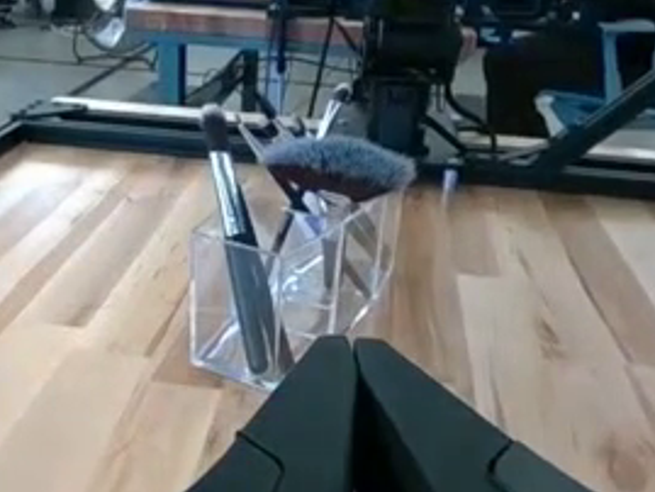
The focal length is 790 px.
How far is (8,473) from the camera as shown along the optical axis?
33.4 cm

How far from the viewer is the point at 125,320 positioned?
0.46 meters

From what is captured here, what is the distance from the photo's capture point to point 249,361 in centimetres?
41.6

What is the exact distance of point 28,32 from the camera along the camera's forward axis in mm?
5169

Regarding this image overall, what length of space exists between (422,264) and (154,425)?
258mm

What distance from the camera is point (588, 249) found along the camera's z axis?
619 millimetres

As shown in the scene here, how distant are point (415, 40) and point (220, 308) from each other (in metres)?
0.34

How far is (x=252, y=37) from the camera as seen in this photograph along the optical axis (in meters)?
1.72

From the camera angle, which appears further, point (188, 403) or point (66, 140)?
point (66, 140)

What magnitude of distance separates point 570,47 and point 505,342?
188.1 cm

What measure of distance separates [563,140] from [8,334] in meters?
0.51

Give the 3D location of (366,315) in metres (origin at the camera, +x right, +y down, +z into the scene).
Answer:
(0.024, 0.043, 0.495)

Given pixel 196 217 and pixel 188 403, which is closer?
pixel 188 403

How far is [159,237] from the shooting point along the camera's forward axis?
0.58m

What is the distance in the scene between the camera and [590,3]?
82.97 inches

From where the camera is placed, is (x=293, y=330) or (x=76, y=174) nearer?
(x=293, y=330)

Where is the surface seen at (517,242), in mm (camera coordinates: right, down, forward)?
(147, -3, 624)

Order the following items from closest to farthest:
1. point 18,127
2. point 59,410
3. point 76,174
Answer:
point 59,410, point 76,174, point 18,127

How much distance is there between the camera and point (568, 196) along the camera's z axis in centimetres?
73.4

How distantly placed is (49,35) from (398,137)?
4978mm

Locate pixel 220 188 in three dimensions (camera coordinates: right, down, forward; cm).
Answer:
(-5.8, -3.1, 42.2)

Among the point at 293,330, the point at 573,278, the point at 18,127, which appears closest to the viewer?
the point at 293,330

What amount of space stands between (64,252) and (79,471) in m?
0.23
